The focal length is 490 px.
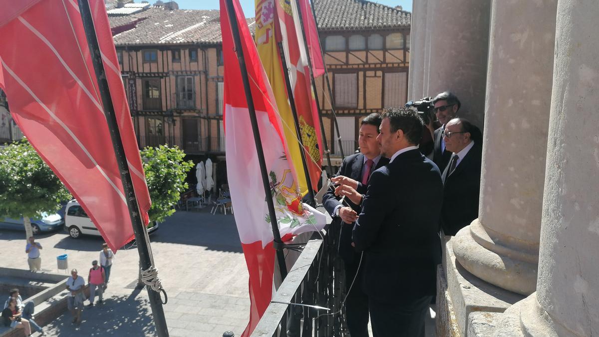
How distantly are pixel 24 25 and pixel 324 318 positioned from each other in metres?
2.87

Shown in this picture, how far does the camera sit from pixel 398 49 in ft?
83.9

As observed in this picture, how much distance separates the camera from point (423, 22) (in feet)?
30.3

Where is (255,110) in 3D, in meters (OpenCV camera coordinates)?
(-0.42, -0.56, 4.77)

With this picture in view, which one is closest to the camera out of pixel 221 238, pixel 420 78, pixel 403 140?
pixel 403 140

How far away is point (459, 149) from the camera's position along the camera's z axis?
12.7ft

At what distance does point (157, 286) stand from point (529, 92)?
8.81 ft

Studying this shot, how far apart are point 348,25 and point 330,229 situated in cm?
2300

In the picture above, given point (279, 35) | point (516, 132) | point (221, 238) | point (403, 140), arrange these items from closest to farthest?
point (516, 132), point (403, 140), point (279, 35), point (221, 238)

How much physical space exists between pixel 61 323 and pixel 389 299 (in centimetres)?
1187

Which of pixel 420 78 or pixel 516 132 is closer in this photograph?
pixel 516 132

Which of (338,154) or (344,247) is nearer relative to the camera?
(344,247)

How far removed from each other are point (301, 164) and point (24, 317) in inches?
356

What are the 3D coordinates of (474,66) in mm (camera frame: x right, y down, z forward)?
(1863, -1087, 5242)

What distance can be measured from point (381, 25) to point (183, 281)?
16.8 metres

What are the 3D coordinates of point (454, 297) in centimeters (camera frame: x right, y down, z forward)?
(81, 67, 258)

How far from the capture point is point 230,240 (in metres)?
19.8

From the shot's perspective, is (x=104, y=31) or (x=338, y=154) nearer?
(x=104, y=31)

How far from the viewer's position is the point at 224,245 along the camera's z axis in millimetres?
18969

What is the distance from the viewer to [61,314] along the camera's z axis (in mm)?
12984

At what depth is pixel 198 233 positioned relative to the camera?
68.1ft

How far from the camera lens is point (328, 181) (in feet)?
14.9

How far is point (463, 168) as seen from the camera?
3678 mm
